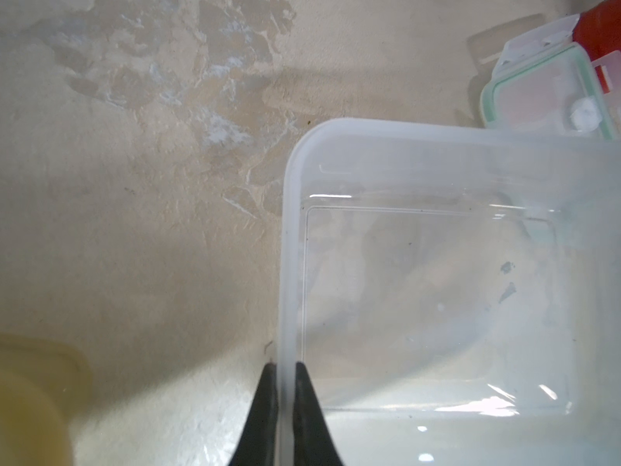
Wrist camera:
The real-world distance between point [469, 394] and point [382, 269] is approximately 10 centimeters.
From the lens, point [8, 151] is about 9 centimeters away.
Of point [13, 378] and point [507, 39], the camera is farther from point [507, 39].
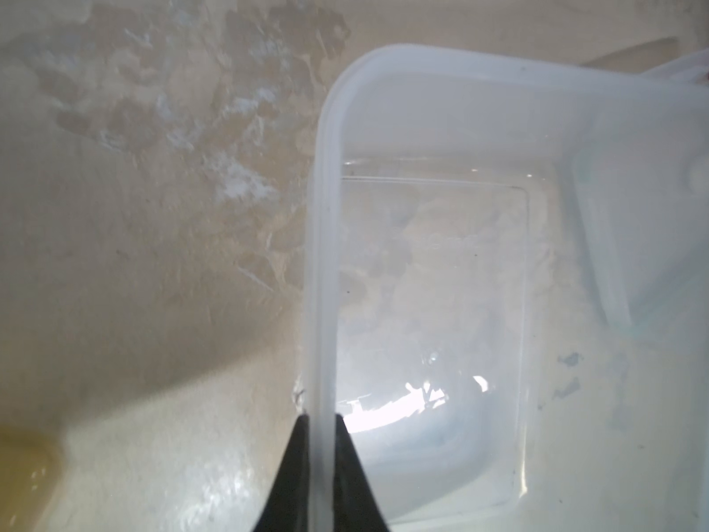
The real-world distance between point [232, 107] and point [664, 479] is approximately 38 centimeters.
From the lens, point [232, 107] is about 12 centimeters away.
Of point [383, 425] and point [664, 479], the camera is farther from point [664, 479].
